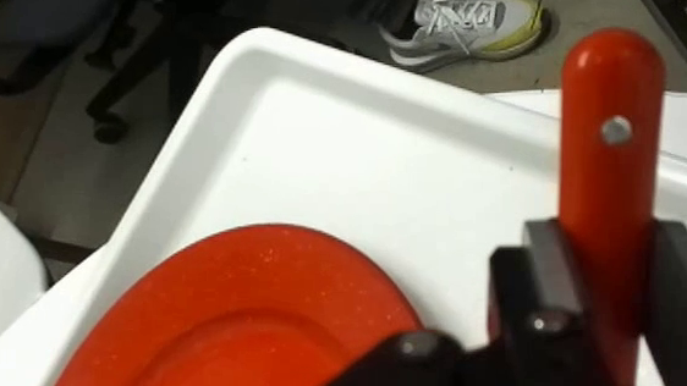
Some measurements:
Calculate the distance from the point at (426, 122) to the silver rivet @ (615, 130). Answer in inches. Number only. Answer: 10
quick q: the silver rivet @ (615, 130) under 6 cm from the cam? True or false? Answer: False
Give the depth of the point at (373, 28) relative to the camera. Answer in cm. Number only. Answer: 141
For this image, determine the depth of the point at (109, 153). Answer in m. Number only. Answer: 1.85
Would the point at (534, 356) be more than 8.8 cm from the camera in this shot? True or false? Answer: True
